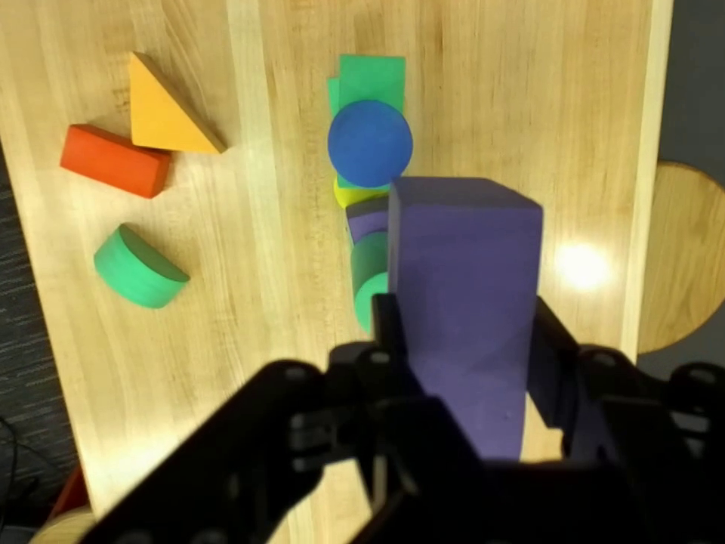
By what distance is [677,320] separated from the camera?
37.65 inches

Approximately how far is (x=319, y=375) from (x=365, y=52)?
0.429m

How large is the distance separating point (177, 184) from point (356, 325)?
0.219 metres

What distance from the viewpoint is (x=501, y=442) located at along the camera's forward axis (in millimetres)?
160

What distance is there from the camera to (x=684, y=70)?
1.323 meters

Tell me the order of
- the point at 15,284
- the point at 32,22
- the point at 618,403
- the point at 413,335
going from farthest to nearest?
1. the point at 15,284
2. the point at 32,22
3. the point at 413,335
4. the point at 618,403

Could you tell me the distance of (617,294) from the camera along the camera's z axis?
1.933 ft

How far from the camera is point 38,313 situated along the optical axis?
4.463 ft

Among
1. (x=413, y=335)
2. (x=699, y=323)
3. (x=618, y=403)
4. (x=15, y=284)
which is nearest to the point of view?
(x=618, y=403)

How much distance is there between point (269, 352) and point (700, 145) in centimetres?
128.9

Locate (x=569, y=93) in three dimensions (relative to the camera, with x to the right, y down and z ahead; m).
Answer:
(0.194, -0.168, 0.521)

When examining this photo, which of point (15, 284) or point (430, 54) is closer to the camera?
point (430, 54)

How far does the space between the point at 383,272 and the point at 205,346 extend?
1.108 ft

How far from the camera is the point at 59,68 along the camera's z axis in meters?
0.471

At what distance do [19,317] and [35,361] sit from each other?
0.120m

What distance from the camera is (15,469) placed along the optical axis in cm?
146.8

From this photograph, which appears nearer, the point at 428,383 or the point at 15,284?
the point at 428,383

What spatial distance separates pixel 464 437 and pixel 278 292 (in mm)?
464

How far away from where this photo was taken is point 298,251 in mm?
535

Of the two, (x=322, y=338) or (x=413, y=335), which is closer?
(x=413, y=335)

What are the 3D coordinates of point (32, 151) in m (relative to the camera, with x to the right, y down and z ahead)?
(-0.291, -0.106, 0.489)

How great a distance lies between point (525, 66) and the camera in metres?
0.510

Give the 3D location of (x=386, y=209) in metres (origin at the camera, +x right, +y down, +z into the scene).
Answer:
(0.014, -0.037, 0.330)
